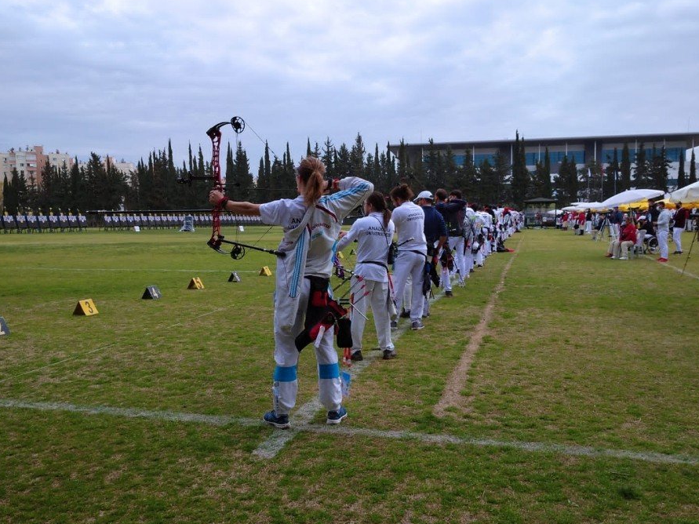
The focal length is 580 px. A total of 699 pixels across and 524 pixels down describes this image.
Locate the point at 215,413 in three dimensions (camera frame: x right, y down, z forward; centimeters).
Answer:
(-122, 137, 525)

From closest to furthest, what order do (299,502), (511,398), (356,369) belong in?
(299,502) < (511,398) < (356,369)

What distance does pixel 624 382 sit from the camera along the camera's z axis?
19.4 ft

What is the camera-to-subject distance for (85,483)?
12.8ft

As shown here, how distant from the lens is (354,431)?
473 centimetres

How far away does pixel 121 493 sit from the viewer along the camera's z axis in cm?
376

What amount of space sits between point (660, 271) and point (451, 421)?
47.4 feet

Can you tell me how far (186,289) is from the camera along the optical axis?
1393 cm

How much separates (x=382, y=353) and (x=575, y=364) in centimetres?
230

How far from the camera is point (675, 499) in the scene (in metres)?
3.51

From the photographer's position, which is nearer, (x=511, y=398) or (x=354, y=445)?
(x=354, y=445)

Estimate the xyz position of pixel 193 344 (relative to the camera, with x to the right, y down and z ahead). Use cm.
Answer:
(-216, 115, 801)

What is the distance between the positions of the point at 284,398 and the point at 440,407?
1.46m

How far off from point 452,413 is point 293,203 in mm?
2308

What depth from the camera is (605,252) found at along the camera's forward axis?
82.4ft

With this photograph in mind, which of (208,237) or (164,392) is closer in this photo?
(164,392)

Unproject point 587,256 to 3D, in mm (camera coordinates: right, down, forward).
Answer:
(9306, -199, 22423)

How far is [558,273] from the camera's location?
16524 millimetres

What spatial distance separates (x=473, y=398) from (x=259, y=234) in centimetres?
4315

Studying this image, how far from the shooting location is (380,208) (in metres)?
7.00

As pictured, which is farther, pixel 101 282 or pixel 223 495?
pixel 101 282

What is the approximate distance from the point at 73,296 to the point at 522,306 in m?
9.72

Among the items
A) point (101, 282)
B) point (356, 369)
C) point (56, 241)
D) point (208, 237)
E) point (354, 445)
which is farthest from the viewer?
point (208, 237)
